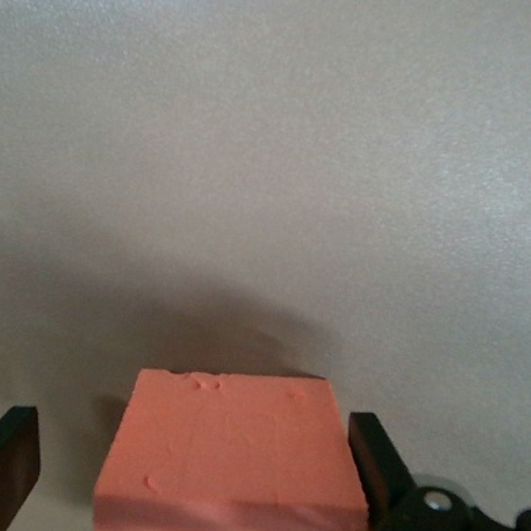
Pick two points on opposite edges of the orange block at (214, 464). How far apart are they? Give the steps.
Physical span ≈ 6.1 cm
Opposite edges: (105, 464), (353, 464)
Span in pixels = 353 − 105 = 248 px
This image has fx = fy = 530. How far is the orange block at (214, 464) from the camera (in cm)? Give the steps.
Depth = focal length × physical span ÷ span in pixels = 530 × 6.1 ÷ 248 = 13.0 cm
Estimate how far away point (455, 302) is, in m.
0.17
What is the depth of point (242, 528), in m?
0.12
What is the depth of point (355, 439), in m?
0.14
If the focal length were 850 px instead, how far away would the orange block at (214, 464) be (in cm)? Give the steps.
Depth = focal length × physical span ÷ span in pixels = 850 × 6.1 ÷ 248 = 20.9 cm
